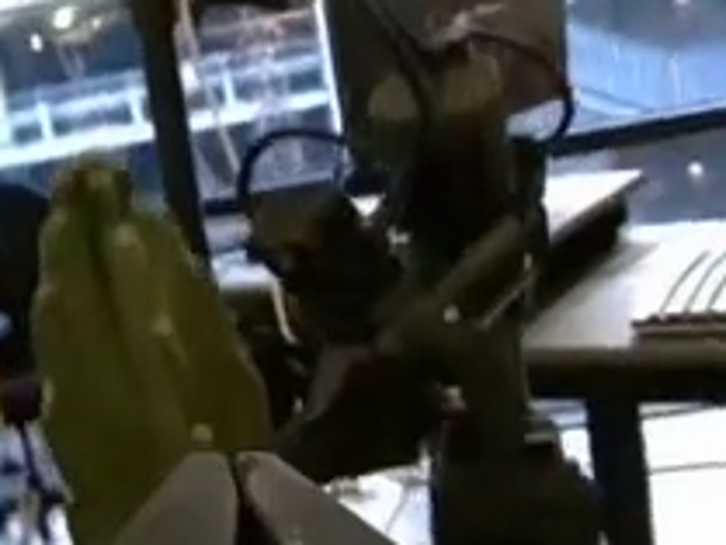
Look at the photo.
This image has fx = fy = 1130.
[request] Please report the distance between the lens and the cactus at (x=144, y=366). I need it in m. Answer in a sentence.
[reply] The cactus at (x=144, y=366) sits about 0.31 meters away.
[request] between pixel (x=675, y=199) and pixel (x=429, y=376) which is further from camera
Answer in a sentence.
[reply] Pixel (x=675, y=199) is further.
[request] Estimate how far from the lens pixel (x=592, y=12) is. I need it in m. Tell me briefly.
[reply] About 3.31 meters from the camera.
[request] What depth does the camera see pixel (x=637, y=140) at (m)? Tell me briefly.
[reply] Approximately 3.39 meters.
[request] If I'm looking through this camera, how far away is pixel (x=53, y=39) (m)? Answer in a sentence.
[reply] It's about 3.12 meters away.
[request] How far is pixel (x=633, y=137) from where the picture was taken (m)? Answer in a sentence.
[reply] Pixel (x=633, y=137) sits about 3.38 meters away.
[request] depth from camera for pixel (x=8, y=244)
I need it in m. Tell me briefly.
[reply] Maybe 3.04 meters.
